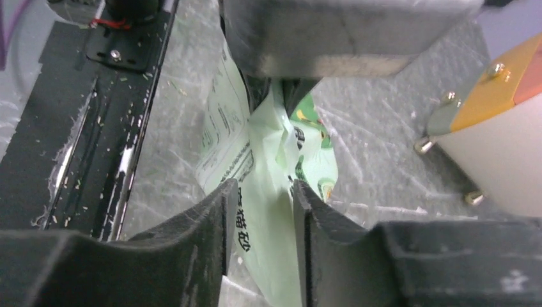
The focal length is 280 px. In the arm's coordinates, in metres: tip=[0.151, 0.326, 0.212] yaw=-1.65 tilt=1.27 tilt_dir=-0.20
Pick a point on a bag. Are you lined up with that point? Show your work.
Bag: pixel (266, 149)
Spot straight below the gripper: (211, 227)
Gap right in the image ≈ 0.003 m
Gap up in the image ≈ 0.024 m
Image right, in the arm's axes = (cos(yaw), sin(yaw)) = (cos(-1.65), sin(-1.65)) = (-0.079, -0.997)
Image up, in the arm's axes = (-sin(yaw), cos(yaw)) = (0.997, -0.079)
Move = gap right × image right + gap up × image up = 0.003 × (-0.079, -0.997) + 0.024 × (0.997, -0.079) = (0.024, -0.005) m
Target = tip + move = (0.151, 0.326) + (0.024, -0.005) = (0.175, 0.321) m
Distance to move = √(0.024² + (-0.005)²) = 0.025 m
Lined up (within 0.02 m)? 0.025 ≥ 0.02, so no
